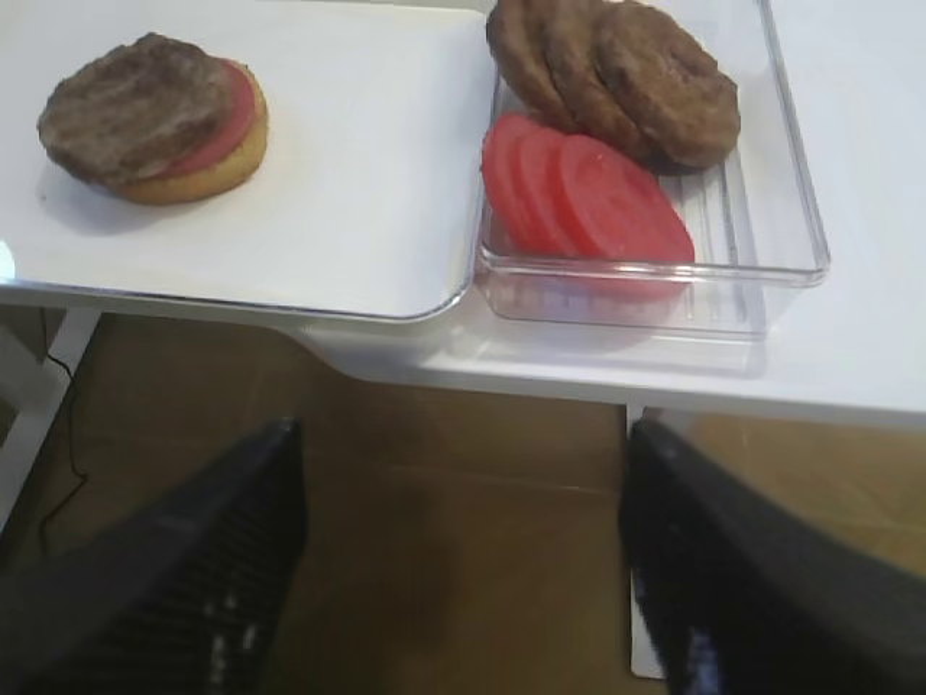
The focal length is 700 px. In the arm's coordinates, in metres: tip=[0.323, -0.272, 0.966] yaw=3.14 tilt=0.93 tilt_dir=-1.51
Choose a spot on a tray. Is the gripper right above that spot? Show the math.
Tray: pixel (750, 216)
Going straight down, the gripper lands at: (496, 619)
Error right in the picture ≈ 0.127 m
Error up in the picture ≈ 0.182 m
Picture right, in the arm's axes = (cos(yaw), sin(yaw)) = (cos(3.14), sin(3.14)) = (-1.000, 0.002)
Picture up, in the arm's axes = (-sin(yaw), cos(yaw)) = (-0.002, -1.000)
Move = error right × picture right + error up × picture up = 0.127 × (-1.000, 0.002) + 0.182 × (-0.002, -1.000) = (-0.127, -0.182) m
New position = tip + move = (0.323, -0.272) + (-0.127, -0.182) = (0.196, -0.454) m
Length of the move = √((-0.127)² + (-0.182)²) = 0.222 m
Lined up (within 0.02 m)? 0.222 ≥ 0.02, so no
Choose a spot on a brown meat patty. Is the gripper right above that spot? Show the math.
Brown meat patty: pixel (657, 71)
Going straight down, the gripper lands at: (496, 619)
Error right in the picture ≈ 0.080 m
Error up in the picture ≈ 0.225 m
Picture right, in the arm's axes = (cos(yaw), sin(yaw)) = (cos(3.14), sin(3.14)) = (-1.000, 0.002)
Picture up, in the arm's axes = (-sin(yaw), cos(yaw)) = (-0.002, -1.000)
Move = error right × picture right + error up × picture up = 0.080 × (-1.000, 0.002) + 0.225 × (-0.002, -1.000) = (-0.080, -0.225) m
New position = tip + move = (0.323, -0.272) + (-0.080, -0.225) = (0.243, -0.497) m
Length of the move = √((-0.080)² + (-0.225)²) = 0.239 m
Lined up (within 0.02 m)? 0.239 ≥ 0.02, so no
